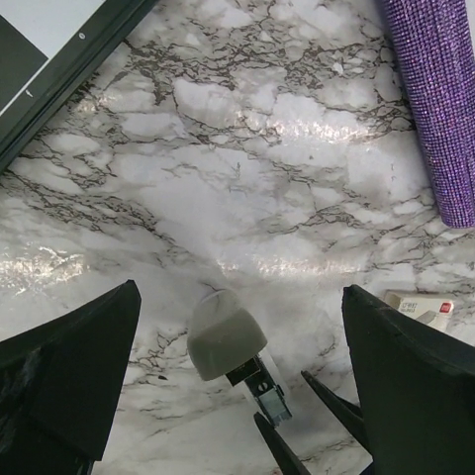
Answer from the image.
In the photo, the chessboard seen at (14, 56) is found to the left of the gripper.
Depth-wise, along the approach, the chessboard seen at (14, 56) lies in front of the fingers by 9.0cm.
